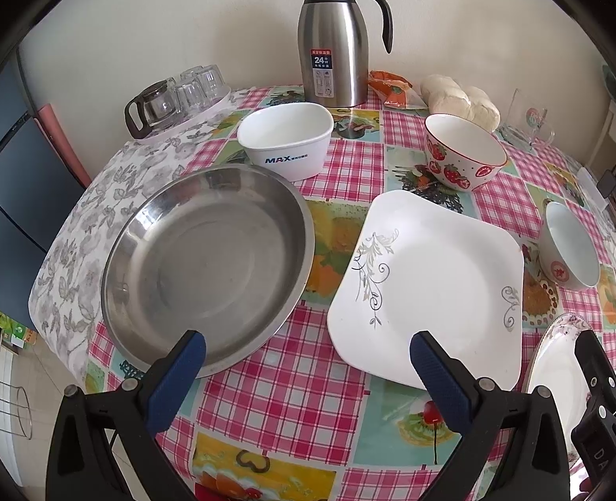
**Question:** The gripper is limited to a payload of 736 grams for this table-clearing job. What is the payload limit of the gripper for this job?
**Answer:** The payload limit of the gripper is 736 grams.

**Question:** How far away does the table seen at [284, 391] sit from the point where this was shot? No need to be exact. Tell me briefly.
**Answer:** Depth: 16 cm.

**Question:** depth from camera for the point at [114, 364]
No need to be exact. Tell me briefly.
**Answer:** I'd estimate 17 cm.

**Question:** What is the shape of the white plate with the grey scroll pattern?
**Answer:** The plate is roughly square with rounded corners.

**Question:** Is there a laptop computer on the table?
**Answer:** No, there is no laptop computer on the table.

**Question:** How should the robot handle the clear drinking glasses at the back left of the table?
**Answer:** The robot should grip each glass gently and lift it slowly, as glass may crack or slip under excessive force.

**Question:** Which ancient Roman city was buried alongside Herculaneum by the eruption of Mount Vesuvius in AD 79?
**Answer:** The Roman city of Pompeii was buried by that eruption.

